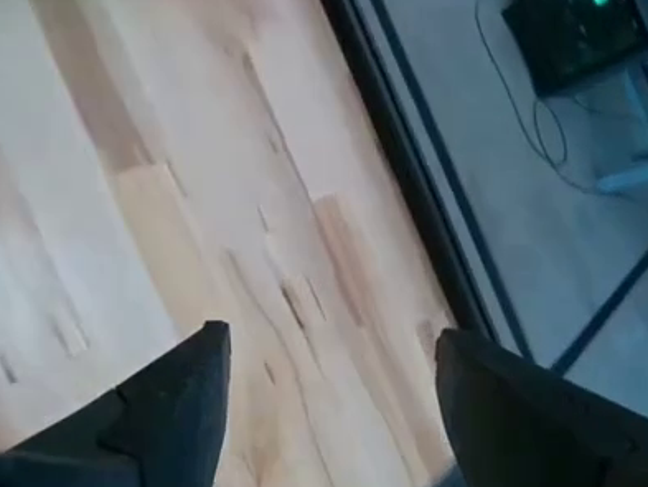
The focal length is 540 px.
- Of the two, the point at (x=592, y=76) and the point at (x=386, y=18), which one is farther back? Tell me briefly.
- Looks like the point at (x=592, y=76).
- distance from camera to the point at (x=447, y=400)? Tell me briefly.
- Its depth is about 0.10 m.
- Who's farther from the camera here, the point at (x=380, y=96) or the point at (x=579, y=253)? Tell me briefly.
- The more distant is the point at (x=579, y=253).
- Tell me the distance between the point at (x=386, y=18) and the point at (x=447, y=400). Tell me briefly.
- That's roughly 2.13 m.
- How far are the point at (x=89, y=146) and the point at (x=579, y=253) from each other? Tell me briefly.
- Estimated: 2.68 m.
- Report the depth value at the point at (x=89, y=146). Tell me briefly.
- Somewhere near 0.28 m.
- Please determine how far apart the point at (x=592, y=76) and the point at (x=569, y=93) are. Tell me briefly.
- They're about 0.13 m apart.
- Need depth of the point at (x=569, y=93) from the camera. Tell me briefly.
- 2.68 m from the camera.
